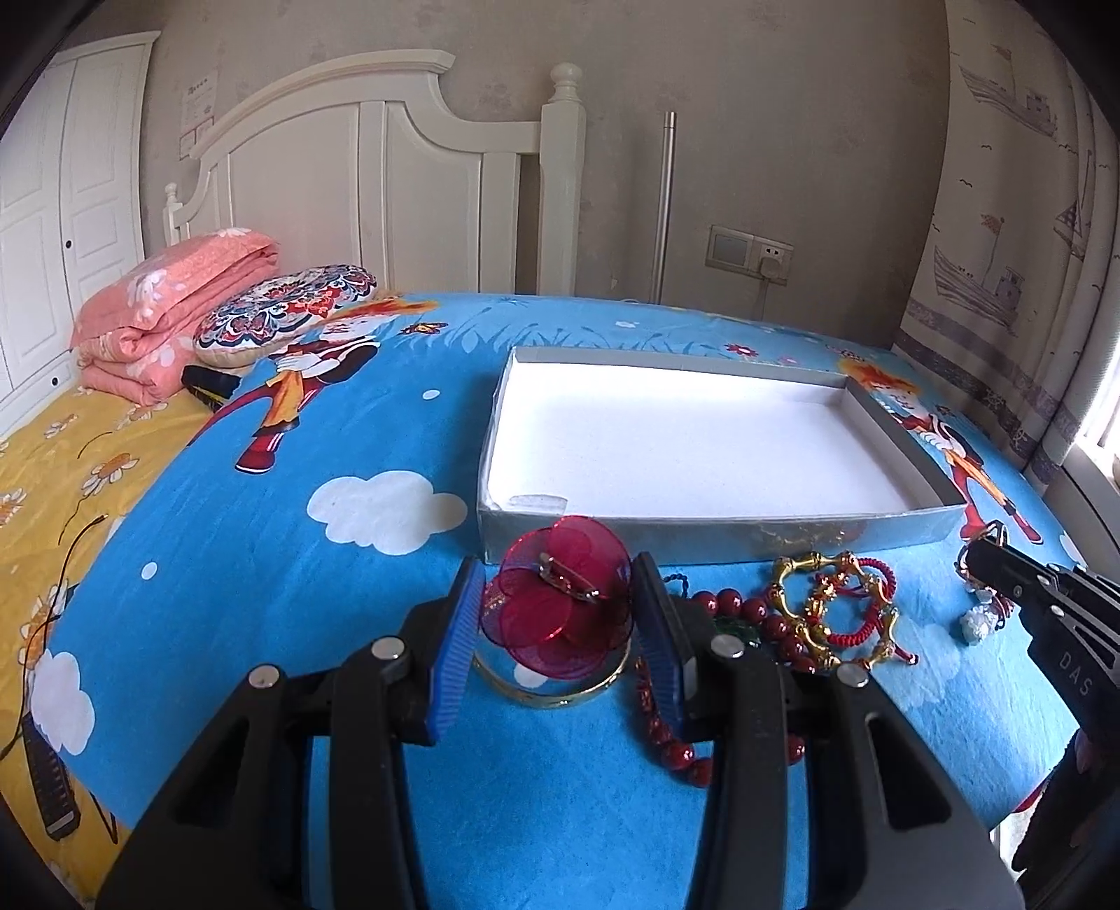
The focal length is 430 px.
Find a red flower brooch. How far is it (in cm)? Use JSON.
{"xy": [561, 603], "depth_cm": 11.0}
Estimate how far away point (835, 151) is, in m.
0.56
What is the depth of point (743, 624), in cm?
15.9
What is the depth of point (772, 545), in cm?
18.5
